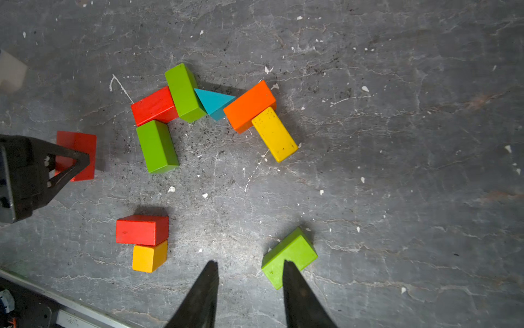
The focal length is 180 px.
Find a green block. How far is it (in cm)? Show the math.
Location: (294, 248)
Endpoints: (266, 276), (310, 240)
Size in the image = √((310 − 266)² + (276 − 240)²) = 57 px
True size ≈ 6.3 cm
Depth = focal length × true size ÷ size in the image = 180 × 6.3 ÷ 57 = 19.9 cm
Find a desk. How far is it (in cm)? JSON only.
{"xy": [396, 170], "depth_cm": 22.0}
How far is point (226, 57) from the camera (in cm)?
25.8
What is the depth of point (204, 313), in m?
0.069
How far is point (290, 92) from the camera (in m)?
0.242
